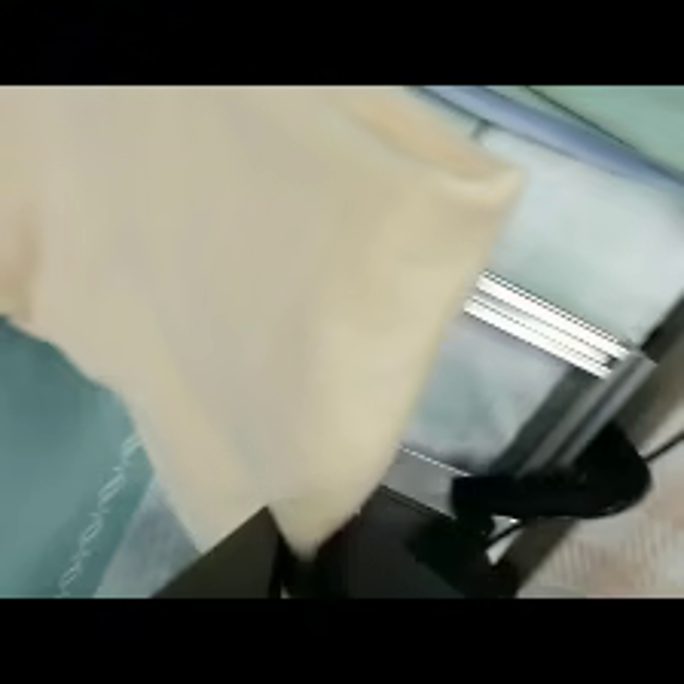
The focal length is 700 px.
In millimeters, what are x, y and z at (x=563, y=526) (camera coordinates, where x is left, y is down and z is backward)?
(-180, 99, -473)

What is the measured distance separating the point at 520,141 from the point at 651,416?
194 millimetres

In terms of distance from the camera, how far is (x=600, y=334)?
41.5 centimetres

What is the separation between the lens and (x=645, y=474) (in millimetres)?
454

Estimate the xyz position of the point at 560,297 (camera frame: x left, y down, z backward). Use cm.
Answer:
(-15.2, -4.8, -40.5)

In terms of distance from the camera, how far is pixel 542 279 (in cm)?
40.1

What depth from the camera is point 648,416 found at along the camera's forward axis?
44.0 centimetres

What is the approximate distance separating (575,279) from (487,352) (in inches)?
2.53

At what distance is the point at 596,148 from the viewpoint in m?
0.369

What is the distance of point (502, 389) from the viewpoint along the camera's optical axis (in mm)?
433

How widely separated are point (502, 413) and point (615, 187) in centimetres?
14.6

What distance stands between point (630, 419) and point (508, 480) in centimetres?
8.4

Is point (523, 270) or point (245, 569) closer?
point (245, 569)

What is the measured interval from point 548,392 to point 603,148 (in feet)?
0.476

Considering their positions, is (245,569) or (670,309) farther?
(670,309)

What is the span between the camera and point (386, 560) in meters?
0.149

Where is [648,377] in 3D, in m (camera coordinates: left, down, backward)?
(-0.215, -0.002, -0.428)

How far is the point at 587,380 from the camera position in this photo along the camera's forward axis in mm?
430

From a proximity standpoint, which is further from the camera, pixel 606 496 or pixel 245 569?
pixel 606 496

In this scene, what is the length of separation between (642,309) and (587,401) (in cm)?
6.4

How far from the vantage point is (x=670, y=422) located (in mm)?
442
